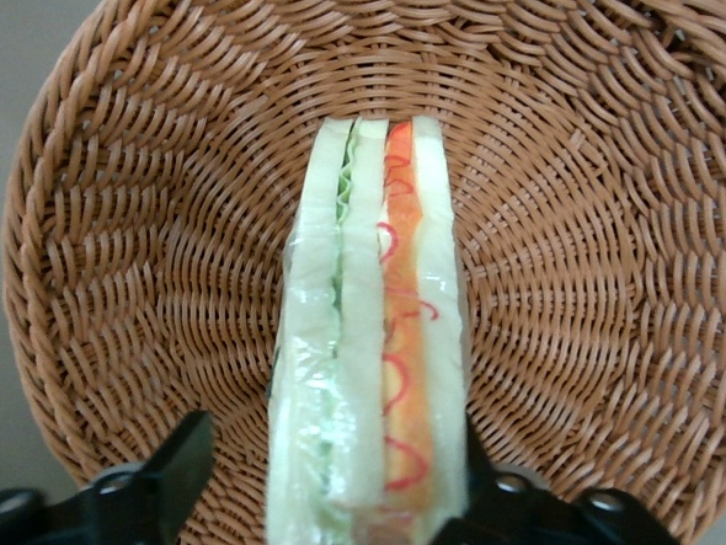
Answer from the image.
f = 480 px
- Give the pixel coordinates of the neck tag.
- I can't see the neck tag here.
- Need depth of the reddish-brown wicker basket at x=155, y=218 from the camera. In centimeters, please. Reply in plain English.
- Approximately 21.0 centimetres.
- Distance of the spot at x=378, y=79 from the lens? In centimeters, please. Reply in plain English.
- 19.6 centimetres or so.
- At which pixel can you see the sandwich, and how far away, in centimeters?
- x=370, y=341, 12.9 centimetres
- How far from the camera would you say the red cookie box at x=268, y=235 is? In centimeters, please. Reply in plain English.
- I don't see any red cookie box in this image.
